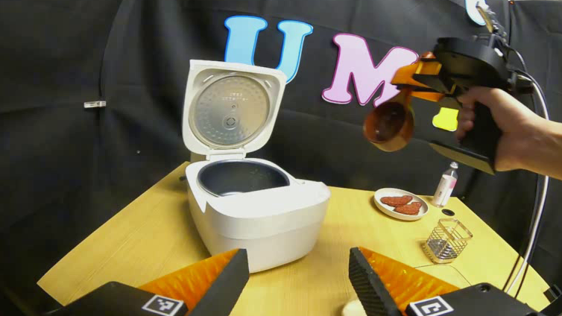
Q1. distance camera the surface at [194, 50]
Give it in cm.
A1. 76.2

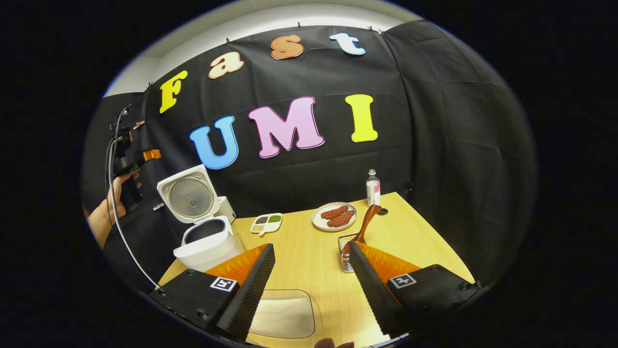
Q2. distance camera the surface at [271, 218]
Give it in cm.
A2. 74.9

